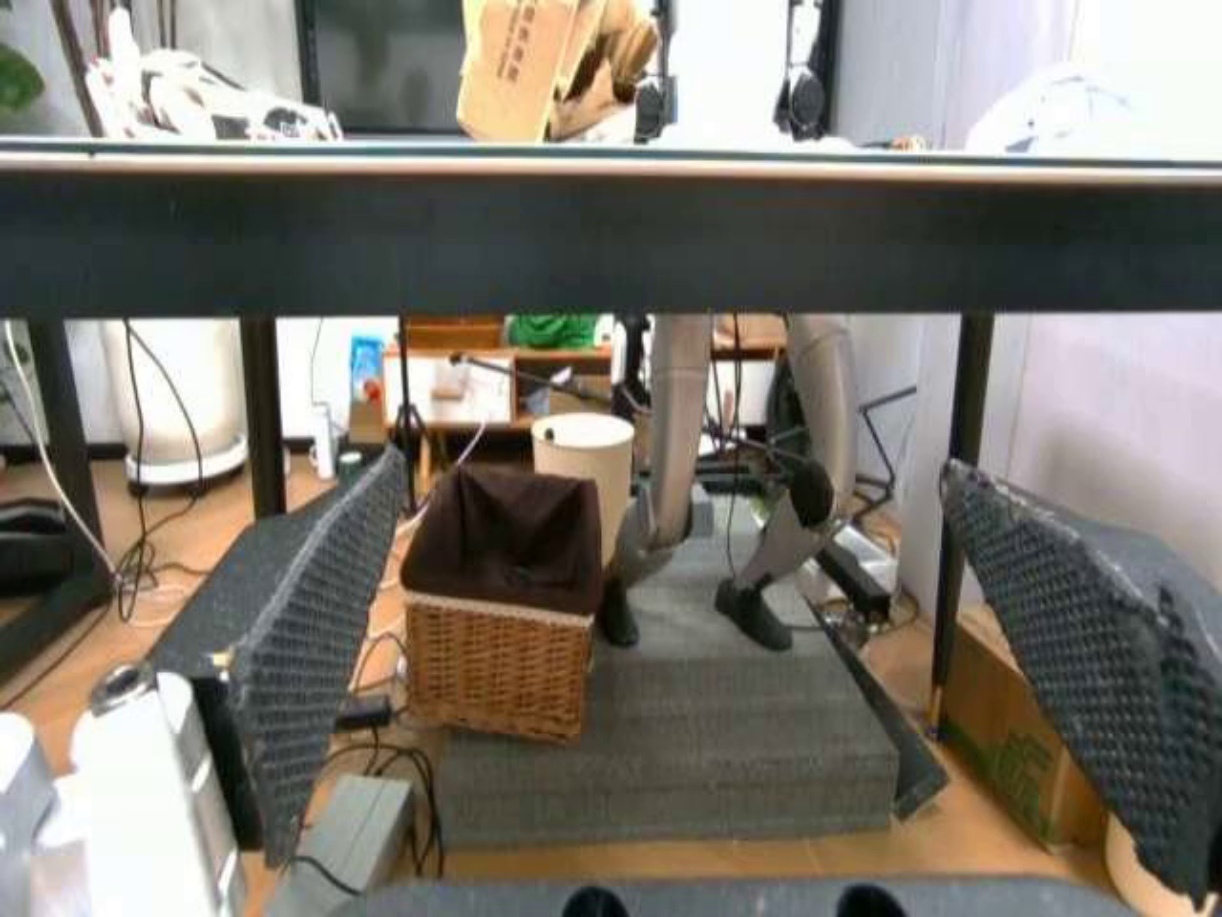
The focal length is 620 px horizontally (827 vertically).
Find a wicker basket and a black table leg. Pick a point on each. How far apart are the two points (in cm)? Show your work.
Wicker basket: at (493, 667), depth ≈ 100.8 cm
Black table leg: at (965, 386), depth ≈ 102.3 cm
Offset across the image ≈ 85.6 cm
Depth offset = 102.3 - 100.8 = 1.5 cm
Straight-line distance = √(offset across the image² + depth offset²) = √(85.6² + 1.5²) = 85.6 cm
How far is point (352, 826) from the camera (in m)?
0.980
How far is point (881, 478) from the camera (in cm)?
208.8
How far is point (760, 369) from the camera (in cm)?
252.5
